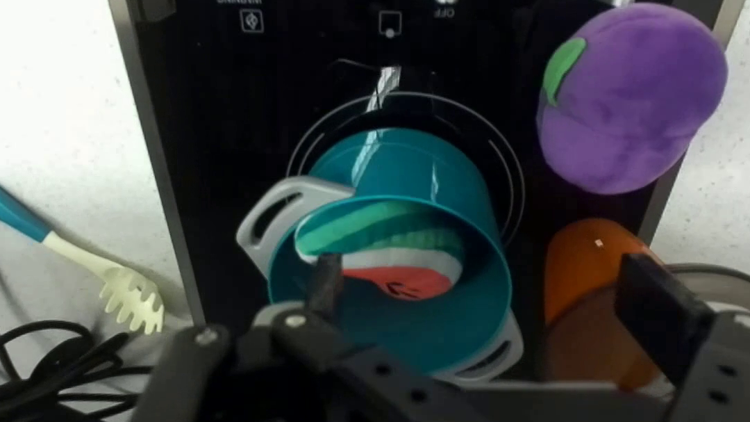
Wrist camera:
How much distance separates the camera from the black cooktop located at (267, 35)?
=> 0.256m
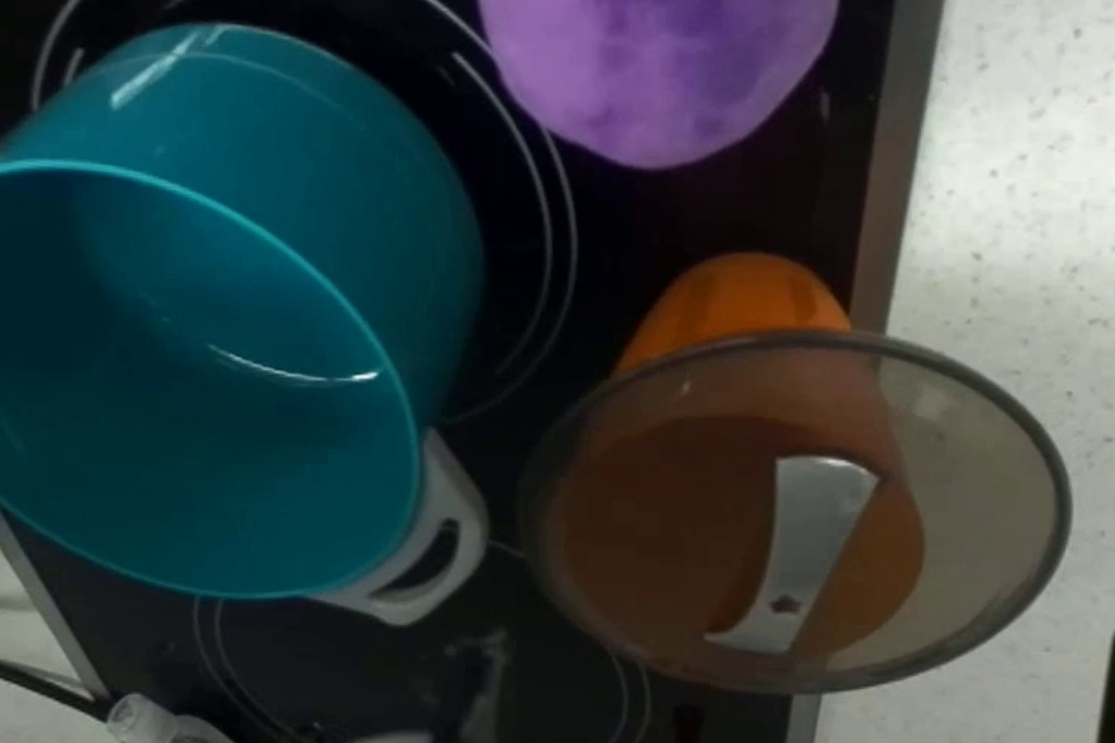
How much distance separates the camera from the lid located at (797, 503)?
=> 0.207m
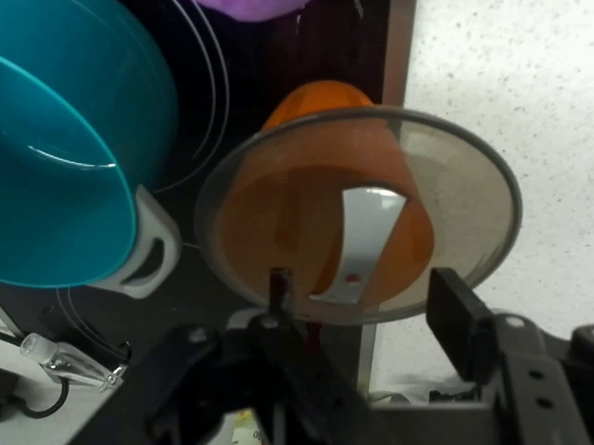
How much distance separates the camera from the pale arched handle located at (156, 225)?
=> 0.175m
